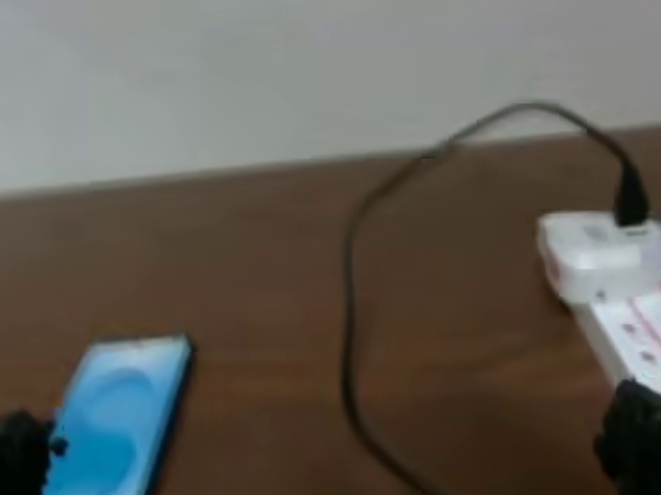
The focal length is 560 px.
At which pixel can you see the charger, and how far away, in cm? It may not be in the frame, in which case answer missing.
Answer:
x=349, y=335, 36.5 centimetres
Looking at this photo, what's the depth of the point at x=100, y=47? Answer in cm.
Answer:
roughly 56.0 centimetres
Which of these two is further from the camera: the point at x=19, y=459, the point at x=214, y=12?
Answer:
the point at x=214, y=12
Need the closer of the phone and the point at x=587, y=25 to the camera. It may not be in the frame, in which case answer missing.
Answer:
the phone
